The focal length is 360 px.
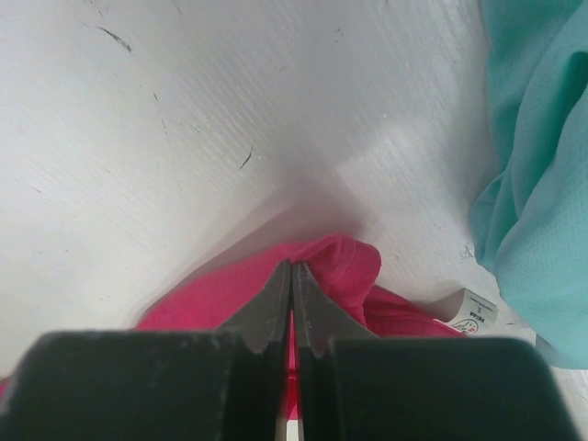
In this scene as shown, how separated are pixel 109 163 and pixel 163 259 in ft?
0.233

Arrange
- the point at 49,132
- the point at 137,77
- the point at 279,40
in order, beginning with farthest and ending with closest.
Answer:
the point at 49,132 > the point at 137,77 > the point at 279,40

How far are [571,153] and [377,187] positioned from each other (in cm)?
8.6

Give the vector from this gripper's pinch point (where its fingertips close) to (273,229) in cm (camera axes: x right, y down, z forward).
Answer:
(-1.0, -1.5, 4.1)

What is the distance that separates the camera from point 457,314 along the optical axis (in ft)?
0.663

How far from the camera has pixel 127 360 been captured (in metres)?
0.032

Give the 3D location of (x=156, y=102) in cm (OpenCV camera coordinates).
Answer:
(-6.0, -5.3, 15.3)

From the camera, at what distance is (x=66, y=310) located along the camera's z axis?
0.304m

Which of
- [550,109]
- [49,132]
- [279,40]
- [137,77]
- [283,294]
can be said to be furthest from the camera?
[49,132]

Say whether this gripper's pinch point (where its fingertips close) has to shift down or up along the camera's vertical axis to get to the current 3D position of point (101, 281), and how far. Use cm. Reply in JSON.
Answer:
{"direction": "down", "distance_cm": 2.4}

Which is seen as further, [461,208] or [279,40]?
[461,208]

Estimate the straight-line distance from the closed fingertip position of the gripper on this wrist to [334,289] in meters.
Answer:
0.027

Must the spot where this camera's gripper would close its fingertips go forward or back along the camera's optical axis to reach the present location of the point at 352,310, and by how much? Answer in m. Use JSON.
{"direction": "forward", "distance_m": 0.023}

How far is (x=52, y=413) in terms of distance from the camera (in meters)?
0.029

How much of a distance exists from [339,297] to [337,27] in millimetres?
111

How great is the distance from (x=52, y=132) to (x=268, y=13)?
0.126 m

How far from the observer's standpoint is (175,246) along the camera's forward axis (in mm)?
217

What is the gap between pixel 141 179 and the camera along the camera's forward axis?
18.5 centimetres

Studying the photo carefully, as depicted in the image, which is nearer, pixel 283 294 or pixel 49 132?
pixel 283 294

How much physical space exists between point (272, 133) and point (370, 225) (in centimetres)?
6.6

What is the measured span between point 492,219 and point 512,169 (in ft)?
0.118

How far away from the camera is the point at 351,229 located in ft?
0.592

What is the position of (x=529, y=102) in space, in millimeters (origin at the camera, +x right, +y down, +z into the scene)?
(57, -30, 87)

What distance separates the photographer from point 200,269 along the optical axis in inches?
8.95

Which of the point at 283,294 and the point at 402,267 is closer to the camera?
the point at 283,294

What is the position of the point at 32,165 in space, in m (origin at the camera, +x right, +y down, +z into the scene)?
(-0.143, -0.032, 0.194)

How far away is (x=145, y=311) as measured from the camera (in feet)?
0.911
